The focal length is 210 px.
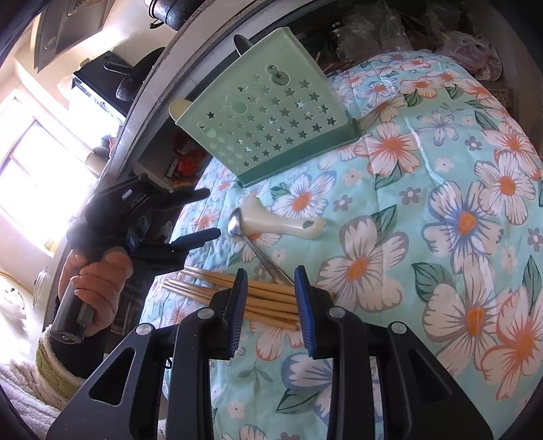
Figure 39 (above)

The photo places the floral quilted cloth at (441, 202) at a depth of 0.110 m.
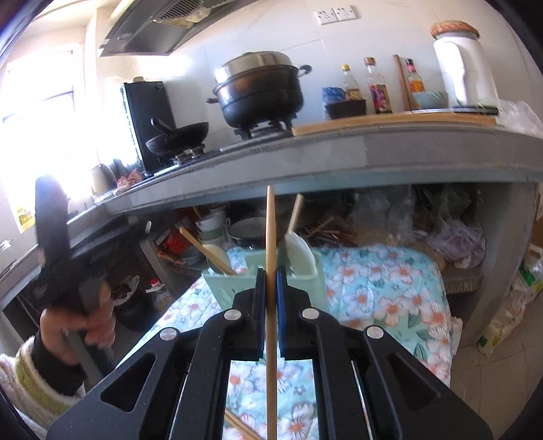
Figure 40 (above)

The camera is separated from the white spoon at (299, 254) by 0.270 m.
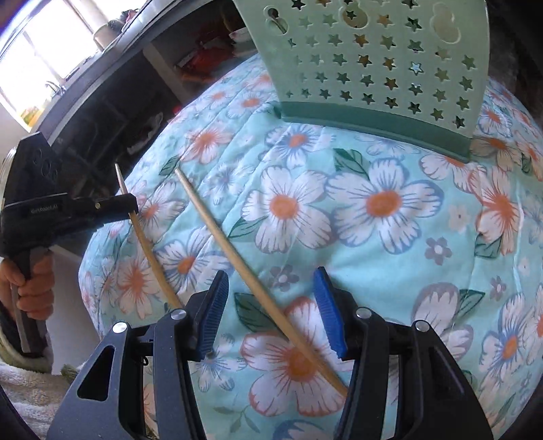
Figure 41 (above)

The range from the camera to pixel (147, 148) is 0.866 m.
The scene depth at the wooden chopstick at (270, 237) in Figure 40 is 0.127 m.
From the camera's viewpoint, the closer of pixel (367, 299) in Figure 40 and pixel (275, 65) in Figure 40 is pixel (367, 299) in Figure 40.
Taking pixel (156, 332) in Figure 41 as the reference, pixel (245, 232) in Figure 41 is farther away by 0.080 m.
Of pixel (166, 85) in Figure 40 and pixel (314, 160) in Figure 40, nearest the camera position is pixel (314, 160) in Figure 40.
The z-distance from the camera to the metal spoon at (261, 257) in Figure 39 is 0.199 m.
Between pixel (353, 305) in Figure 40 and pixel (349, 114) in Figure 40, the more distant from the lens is pixel (349, 114) in Figure 40.
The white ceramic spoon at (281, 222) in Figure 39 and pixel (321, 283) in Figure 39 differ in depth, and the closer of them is pixel (321, 283) in Figure 39.
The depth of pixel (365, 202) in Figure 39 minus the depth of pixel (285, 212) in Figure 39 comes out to -0.055 m.
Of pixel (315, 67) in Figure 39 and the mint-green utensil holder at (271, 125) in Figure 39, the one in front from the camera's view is pixel (315, 67) in Figure 39.
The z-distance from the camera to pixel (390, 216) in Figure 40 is 0.534 m.
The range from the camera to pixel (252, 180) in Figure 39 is 0.293 m.
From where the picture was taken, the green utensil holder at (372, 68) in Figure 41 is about 0.100 m away.
